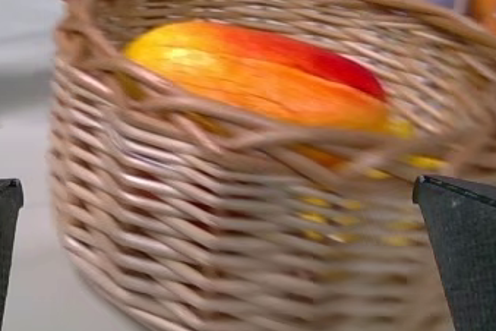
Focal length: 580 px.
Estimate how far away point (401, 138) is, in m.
0.160
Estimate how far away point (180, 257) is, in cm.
19.2
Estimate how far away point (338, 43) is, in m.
0.325
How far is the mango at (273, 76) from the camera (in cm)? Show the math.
Physical span ≈ 10.3 cm
Opposite edges: (137, 39), (388, 108)
Span in pixels = √((388 − 137)² + (108 − 39)²) = 260 px
Depth = focal length × physical span / span in pixels = 580 × 10.3 / 260 = 23.0 cm
